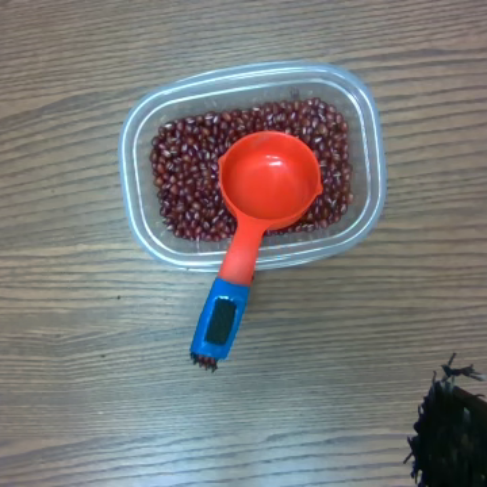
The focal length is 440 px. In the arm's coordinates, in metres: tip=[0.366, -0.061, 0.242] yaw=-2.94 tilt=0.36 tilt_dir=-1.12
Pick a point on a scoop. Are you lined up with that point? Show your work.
Scoop: at (271, 169)
Going straight down, the gripper lands at: (238, 278)
Offset right in the image ≈ 0.020 m
Offset up in the image ≈ 0.066 m
Image right, in the arm's axes = (cos(yaw), sin(yaw)) = (cos(-2.94), sin(-2.94)) = (-0.980, -0.200)
Image up, in the arm's axes = (-sin(yaw), cos(yaw)) = (0.200, -0.980)
Move = offset right × image right + offset up × image up = 0.020 × (-0.980, -0.200) + 0.066 × (0.200, -0.980) = (-0.006, -0.069) m
Target = tip + move = (0.366, -0.061) + (-0.006, -0.069) = (0.360, -0.130) m
Distance to move = √((-0.006)² + (-0.069)²) = 0.069 m
Lined up (within 0.02 m)? 0.069 ≥ 0.02, so no
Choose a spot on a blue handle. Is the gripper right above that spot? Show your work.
Blue handle: at (219, 322)
Going straight down, the gripper lands at: (238, 278)
Offset right in the image ≈ -0.010 m
Offset up in the image ≈ -0.024 m
Image right, in the arm's axes = (cos(yaw), sin(yaw)) = (cos(-2.94), sin(-2.94)) = (-0.980, -0.200)
Image up, in the arm's axes = (-sin(yaw), cos(yaw)) = (0.200, -0.980)
Move = offset right × image right + offset up × image up = -0.010 × (-0.980, -0.200) + (-0.024) × (0.200, -0.980) = (0.005, 0.026) m
Target = tip + move = (0.366, -0.061) + (0.005, 0.026) = (0.371, -0.035) m
Distance to move = √(0.005² + 0.026²) = 0.026 m
Lined up (within 0.02 m)? 0.026 ≥ 0.02, so no
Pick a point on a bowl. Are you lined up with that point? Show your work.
Bowl: at (234, 88)
Going straight down, the gripper lands at: (238, 278)
Offset right in the image ≈ -0.004 m
Offset up in the image ≈ 0.114 m
Image right, in the arm's axes = (cos(yaw), sin(yaw)) = (cos(-2.94), sin(-2.94)) = (-0.980, -0.200)
Image up, in the arm's axes = (-sin(yaw), cos(yaw)) = (0.200, -0.980)
Move = offset right × image right + offset up × image up = -0.004 × (-0.980, -0.200) + 0.114 × (0.200, -0.980) = (0.027, -0.111) m
Target = tip + move = (0.366, -0.061) + (0.027, -0.111) = (0.393, -0.172) m
Distance to move = √(0.027² + (-0.111)²) = 0.114 m
Lined up (within 0.02 m)? 0.114 ≥ 0.02, so no
